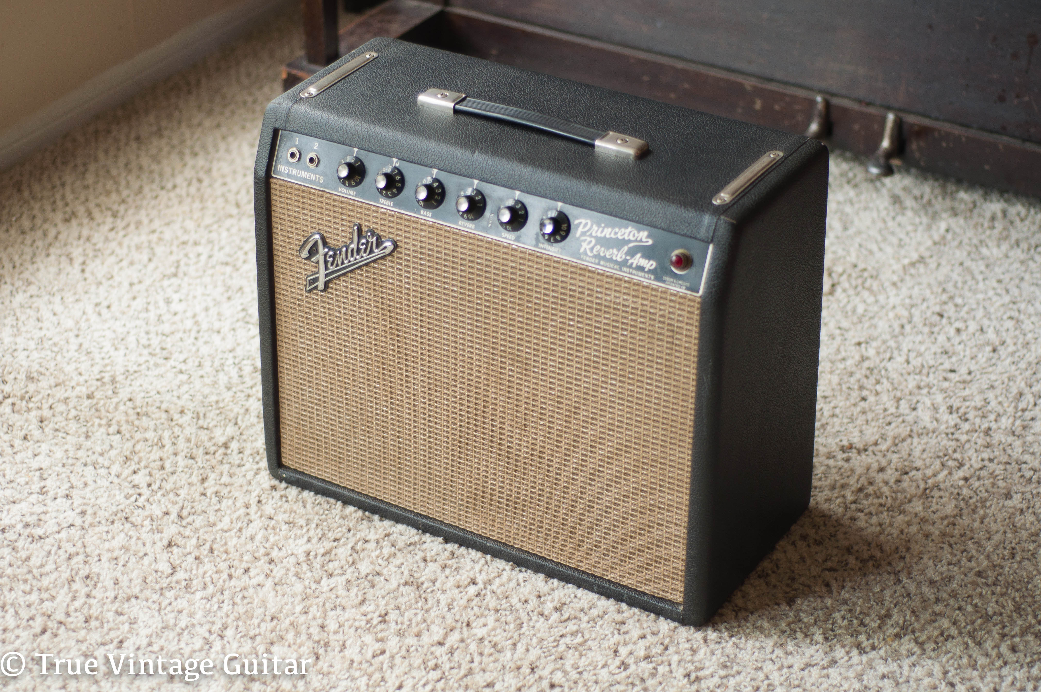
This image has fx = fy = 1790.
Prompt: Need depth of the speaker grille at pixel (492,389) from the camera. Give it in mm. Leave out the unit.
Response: 1795

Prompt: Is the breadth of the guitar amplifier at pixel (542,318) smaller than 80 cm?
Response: Yep

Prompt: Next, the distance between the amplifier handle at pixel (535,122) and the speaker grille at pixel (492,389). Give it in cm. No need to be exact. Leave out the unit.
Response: 27

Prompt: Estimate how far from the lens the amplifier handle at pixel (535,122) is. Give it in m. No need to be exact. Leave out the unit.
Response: 1.74

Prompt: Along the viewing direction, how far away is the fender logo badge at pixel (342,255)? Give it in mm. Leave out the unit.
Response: 1808

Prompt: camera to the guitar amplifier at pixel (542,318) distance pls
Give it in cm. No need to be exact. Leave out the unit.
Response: 173

